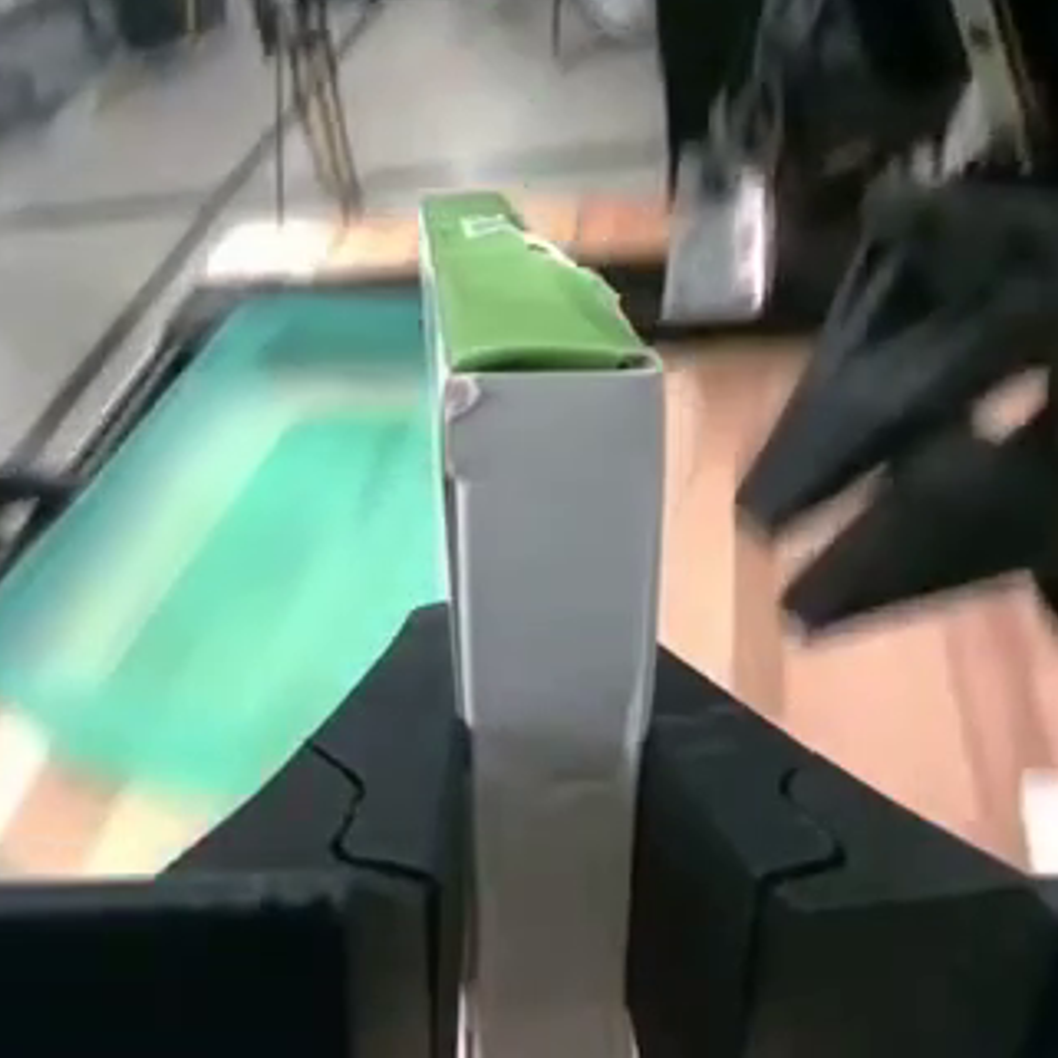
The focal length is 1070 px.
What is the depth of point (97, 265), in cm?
303.6
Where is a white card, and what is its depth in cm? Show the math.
Location: (542, 585)
Opposite edges: (454, 630), (655, 619)
Size in the image = sqrt((655 - 454)^2 + (630 - 619)^2) = 201 px
Actual size ≈ 1.3 cm
Depth = focal length * actual size / size in the image = 1070 * 1.3 / 201 = 6.9 cm
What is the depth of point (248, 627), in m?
0.46
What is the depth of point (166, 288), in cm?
283.2
